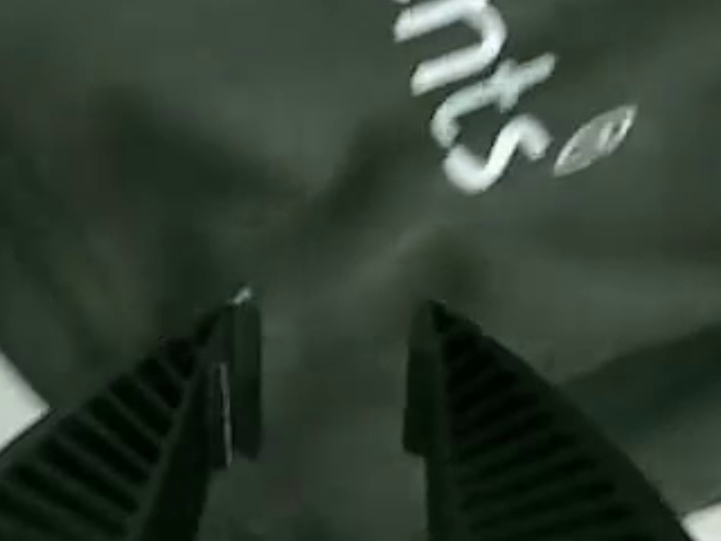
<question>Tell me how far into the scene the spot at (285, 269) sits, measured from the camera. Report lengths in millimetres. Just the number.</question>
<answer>161</answer>
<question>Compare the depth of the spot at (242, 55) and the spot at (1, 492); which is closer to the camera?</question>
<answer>spot at (1, 492)</answer>
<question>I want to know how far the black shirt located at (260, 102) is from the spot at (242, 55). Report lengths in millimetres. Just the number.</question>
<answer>8</answer>
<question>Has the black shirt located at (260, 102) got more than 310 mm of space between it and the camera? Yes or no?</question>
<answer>No.</answer>
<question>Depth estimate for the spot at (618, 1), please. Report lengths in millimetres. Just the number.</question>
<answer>147</answer>
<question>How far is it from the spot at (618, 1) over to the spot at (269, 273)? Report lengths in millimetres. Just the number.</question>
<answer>67</answer>
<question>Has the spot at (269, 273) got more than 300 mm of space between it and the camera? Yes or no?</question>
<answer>No.</answer>
